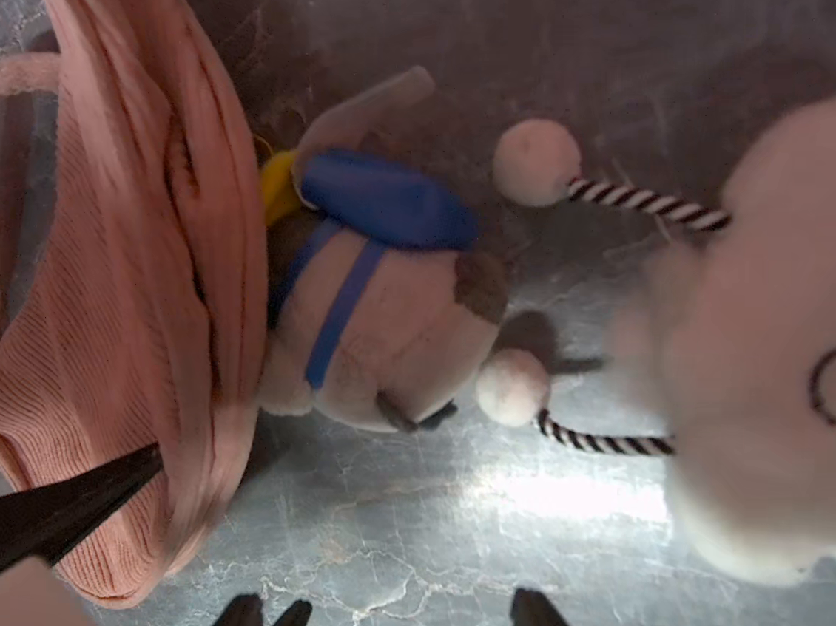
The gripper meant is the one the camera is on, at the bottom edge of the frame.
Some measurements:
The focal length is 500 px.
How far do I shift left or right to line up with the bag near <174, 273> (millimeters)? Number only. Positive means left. +58
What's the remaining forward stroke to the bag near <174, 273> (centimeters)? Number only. 6.9
